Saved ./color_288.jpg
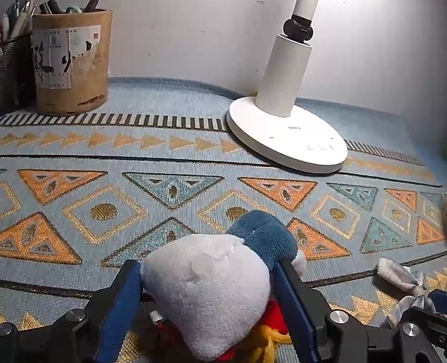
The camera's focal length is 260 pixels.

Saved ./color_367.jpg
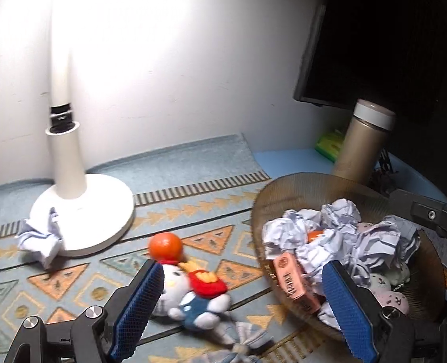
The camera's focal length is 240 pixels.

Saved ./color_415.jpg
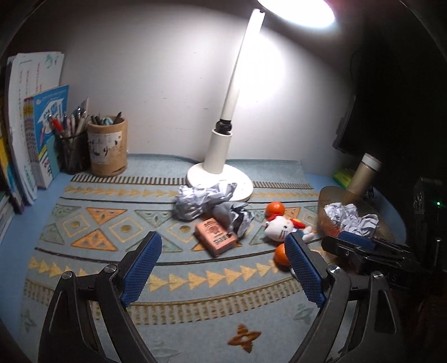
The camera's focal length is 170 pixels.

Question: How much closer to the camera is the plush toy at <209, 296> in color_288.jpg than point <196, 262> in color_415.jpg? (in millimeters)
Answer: 135 mm

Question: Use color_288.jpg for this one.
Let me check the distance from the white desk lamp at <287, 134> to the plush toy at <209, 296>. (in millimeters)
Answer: About 232 mm

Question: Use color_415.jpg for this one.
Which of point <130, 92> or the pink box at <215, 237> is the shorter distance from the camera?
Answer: The pink box at <215, 237>

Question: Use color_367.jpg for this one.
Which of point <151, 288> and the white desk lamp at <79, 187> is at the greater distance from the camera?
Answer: The white desk lamp at <79, 187>

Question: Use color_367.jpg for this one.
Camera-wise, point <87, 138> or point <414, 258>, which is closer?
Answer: Point <414, 258>

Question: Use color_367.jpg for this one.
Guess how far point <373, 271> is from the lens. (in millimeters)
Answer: About 241 mm

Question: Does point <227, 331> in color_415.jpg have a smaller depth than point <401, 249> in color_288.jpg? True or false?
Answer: True

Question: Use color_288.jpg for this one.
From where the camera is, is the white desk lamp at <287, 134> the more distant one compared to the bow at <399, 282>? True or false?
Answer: True

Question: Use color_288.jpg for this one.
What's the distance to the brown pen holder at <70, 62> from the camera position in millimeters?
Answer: About 219 mm

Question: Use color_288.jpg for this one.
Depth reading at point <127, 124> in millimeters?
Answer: About 265 mm

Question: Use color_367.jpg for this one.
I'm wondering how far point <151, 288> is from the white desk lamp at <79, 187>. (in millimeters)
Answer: About 270 mm

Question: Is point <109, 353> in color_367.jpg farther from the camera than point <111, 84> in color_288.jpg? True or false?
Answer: False

